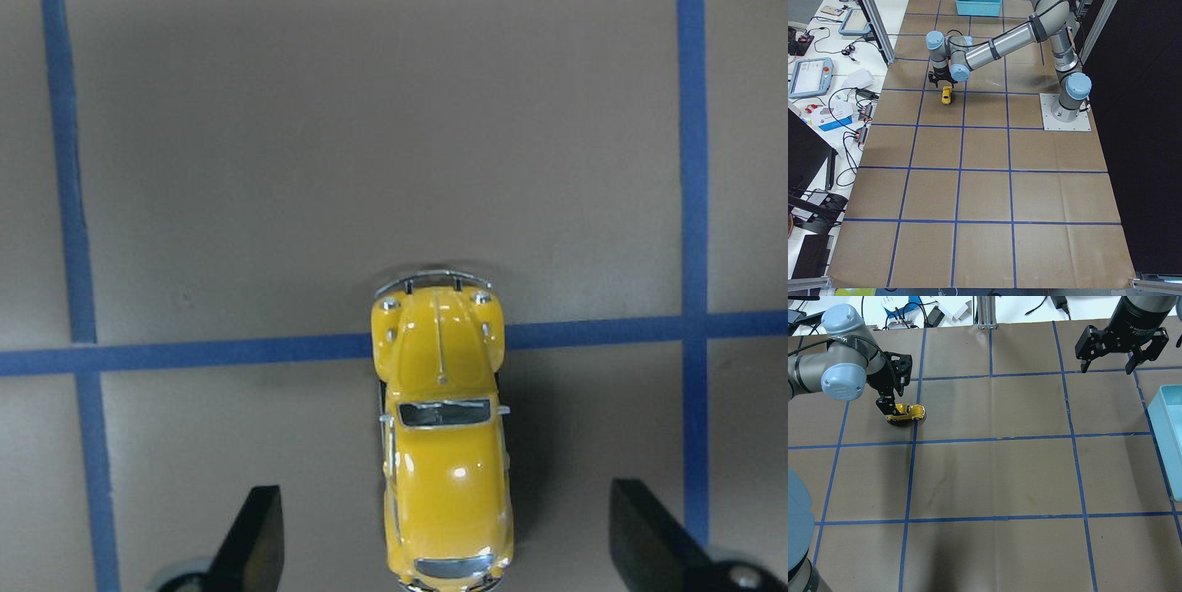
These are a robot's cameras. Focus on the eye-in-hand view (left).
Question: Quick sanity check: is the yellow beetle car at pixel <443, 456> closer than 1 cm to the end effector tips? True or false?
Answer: false

